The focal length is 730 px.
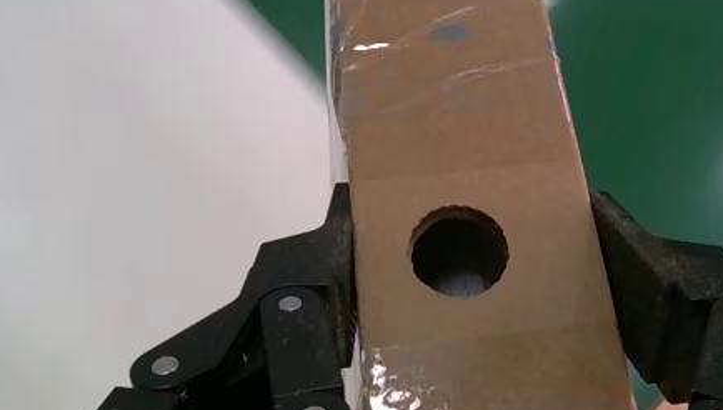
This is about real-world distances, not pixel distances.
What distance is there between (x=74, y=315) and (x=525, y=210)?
49.5 centimetres

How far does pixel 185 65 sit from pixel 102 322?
0.26m

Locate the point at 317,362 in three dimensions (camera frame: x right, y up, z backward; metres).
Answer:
(-0.006, -0.022, -0.104)

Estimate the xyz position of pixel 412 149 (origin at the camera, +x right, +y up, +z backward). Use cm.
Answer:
(1.1, 1.2, -15.3)

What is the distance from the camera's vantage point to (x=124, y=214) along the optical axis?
2.008 feet

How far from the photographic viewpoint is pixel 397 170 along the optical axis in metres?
0.15

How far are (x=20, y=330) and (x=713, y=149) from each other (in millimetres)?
606

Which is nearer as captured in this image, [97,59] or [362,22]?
[362,22]

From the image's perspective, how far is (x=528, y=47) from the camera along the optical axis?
16.5 cm

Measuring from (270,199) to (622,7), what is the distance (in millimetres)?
425

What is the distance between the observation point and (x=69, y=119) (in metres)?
0.66

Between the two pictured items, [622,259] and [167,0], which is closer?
[622,259]

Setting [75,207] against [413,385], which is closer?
[413,385]

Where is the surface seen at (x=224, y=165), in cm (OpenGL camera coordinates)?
(-11.6, 3.4, -63.7)

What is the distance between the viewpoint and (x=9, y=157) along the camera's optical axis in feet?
2.10

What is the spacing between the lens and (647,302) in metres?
0.13

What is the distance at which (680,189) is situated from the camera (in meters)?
0.63

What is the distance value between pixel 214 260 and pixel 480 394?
0.48 meters

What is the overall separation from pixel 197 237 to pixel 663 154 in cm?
42.3

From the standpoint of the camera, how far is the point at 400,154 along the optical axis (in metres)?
0.15

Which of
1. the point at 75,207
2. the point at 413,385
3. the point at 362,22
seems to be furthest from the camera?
the point at 75,207

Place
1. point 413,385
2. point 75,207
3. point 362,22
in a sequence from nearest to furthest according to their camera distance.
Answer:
point 413,385, point 362,22, point 75,207

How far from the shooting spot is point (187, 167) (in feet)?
2.09
